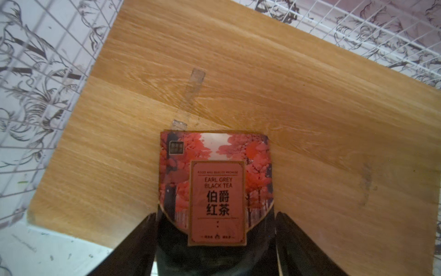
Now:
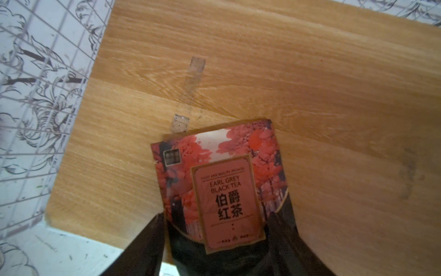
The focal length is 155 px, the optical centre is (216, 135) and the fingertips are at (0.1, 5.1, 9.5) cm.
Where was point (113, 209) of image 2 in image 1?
[104, 208]
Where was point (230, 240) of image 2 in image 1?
[213, 237]
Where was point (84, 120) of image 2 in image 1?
[80, 117]
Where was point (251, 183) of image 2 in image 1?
[241, 188]
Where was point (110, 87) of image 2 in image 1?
[110, 87]
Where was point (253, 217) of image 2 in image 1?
[238, 220]
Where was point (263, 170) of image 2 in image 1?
[254, 178]
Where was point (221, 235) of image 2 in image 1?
[205, 230]
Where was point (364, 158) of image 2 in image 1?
[333, 170]
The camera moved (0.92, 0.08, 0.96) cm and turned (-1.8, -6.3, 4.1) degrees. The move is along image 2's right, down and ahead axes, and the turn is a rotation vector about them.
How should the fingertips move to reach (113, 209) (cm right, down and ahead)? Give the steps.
Same point in image 1: (104, 208)
Lens distortion: small
Without the rotation = (104, 208) rotated by (1.8, 6.3, -4.1) degrees = (134, 204)
Shift in x = 134 - 113 = 21 px
Pixels from centre = 134 - 216 = -82 px
Depth = (focal length * move right - pixels from centre * move ahead) / shift = (155 * 0.92 - (-82) * 0.96) / 21 = (142.6 - (-78.72)) / 21 = 221.32 / 21 = 10.5 cm
Right of the camera ~ -6.9 cm
Down from the camera ~ 4.8 cm
From the fingertips = (right, down, depth) - fingertips = (-6.9, 4.8, 10.5) - (0.1, 5.1, 9.5) = (-7.0, -0.3, 1.0) cm
Would closing now pinch that exact spot? no
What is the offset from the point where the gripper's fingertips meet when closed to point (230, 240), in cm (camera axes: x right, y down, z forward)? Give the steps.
Same point in image 1: (213, 237)
Lens distortion: small
Without the rotation = (213, 237) rotated by (1.8, 6.3, -4.1) degrees = (237, 230)
Shift in y = 230 - 240 = -10 px
Pixels from centre = 230 - 135 = 95 px
Depth = (focal length * move down - pixels from centre * move ahead) / shift = (155 * 0.08 - 95 * 0.96) / (-10) = (12.4 - 91.2) / (-10) = -78.8 / (-10) = 7.9 cm
Right of the camera ~ 0.7 cm
Down from the camera ~ 5.0 cm
From the fingertips = (right, down, depth) - fingertips = (0.7, 5.0, 7.9) - (0.1, 5.1, 9.5) = (0.6, -0.1, -1.6) cm
Would closing now pinch that exact spot? yes
